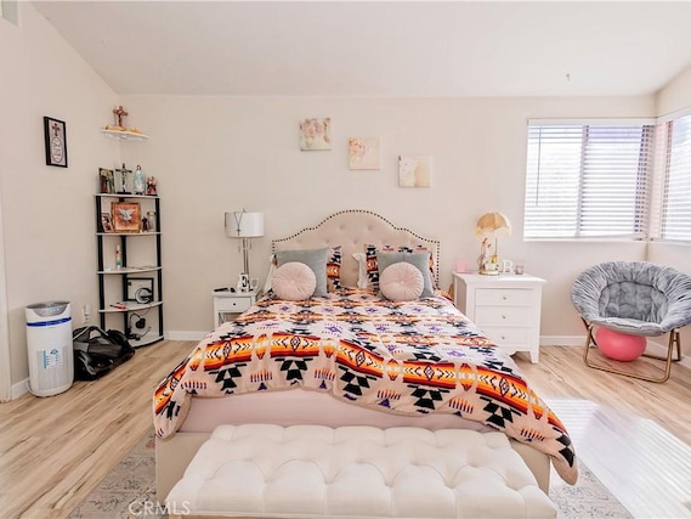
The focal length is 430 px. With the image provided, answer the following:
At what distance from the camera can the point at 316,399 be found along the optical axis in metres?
1.88

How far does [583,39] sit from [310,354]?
3.26m

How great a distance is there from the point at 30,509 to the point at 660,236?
16.5 feet

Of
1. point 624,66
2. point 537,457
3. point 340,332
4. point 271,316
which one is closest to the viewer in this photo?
point 537,457

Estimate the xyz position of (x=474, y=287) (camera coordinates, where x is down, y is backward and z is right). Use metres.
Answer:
(0.24, -3.72, 1.11)

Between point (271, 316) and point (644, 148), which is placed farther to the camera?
point (644, 148)

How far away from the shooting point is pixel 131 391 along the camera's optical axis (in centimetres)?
313

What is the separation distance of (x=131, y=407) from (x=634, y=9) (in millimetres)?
4435

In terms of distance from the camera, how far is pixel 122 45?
357 centimetres

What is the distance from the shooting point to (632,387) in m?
3.24

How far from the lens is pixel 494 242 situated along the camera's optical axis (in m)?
4.25

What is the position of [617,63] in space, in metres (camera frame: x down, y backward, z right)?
(-1.65, -3.62, 2.30)

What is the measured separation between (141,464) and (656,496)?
8.08ft

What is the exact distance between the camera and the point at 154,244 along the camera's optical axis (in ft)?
14.3

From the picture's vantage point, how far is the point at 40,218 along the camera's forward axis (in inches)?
131

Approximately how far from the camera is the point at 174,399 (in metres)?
1.83

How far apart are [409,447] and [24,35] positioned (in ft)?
12.5

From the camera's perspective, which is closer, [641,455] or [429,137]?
[641,455]

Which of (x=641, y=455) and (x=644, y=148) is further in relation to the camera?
(x=644, y=148)

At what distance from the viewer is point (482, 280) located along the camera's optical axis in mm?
3732

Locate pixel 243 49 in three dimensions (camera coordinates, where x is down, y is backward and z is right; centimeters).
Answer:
(-173, -357, -84)

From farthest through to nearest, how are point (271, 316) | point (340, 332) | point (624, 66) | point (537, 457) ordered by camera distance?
point (624, 66) → point (271, 316) → point (340, 332) → point (537, 457)

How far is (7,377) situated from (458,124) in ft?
13.8
